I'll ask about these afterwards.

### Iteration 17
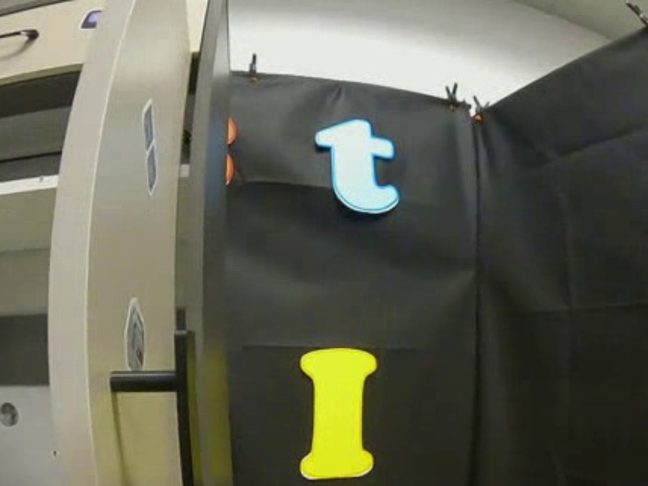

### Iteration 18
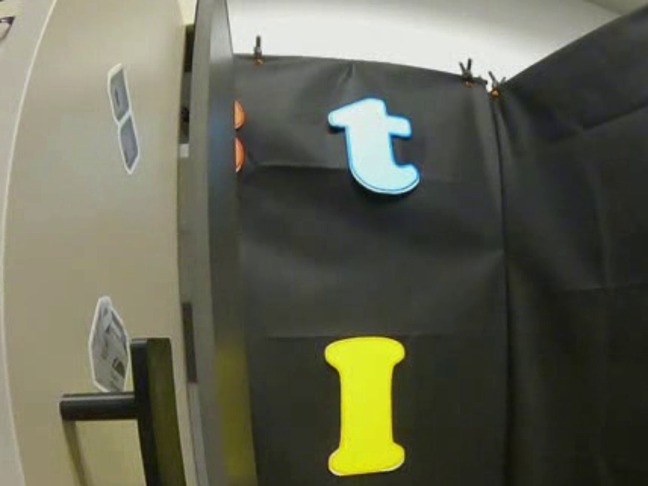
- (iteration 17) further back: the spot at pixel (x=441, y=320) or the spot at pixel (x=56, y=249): spot at pixel (x=441, y=320)
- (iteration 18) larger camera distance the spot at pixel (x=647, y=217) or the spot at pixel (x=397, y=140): spot at pixel (x=397, y=140)
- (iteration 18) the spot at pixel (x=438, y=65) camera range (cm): 135.7
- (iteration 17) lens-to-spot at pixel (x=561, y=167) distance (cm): 103.3
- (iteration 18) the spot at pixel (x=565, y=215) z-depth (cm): 99.9
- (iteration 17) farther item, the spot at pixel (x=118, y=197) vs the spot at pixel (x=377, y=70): spot at pixel (x=377, y=70)
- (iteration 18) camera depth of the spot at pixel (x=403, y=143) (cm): 119.7
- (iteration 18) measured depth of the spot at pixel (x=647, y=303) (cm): 75.7
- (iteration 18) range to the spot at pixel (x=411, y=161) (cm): 118.5
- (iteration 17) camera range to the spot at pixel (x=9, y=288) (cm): 67.8
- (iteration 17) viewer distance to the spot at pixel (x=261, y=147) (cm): 118.0
